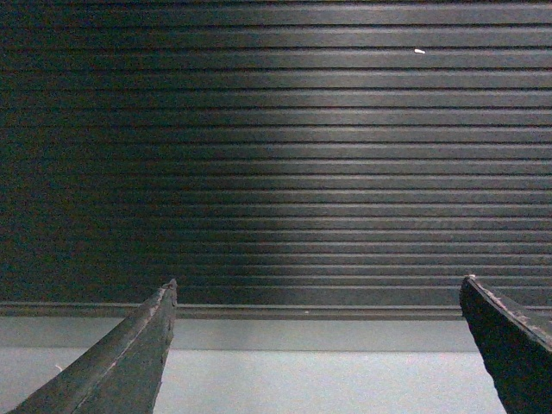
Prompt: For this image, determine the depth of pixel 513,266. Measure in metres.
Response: 0.546 metres

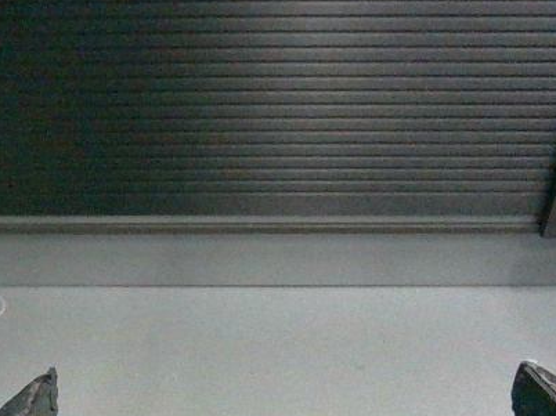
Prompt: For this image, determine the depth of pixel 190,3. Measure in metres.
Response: 0.828 metres

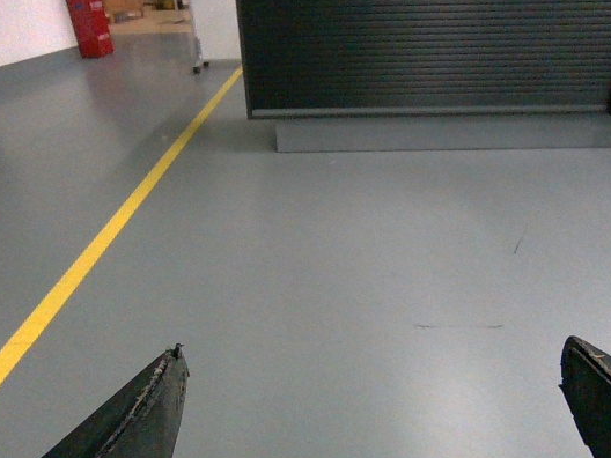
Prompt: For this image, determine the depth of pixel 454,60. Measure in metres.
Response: 1.575 metres

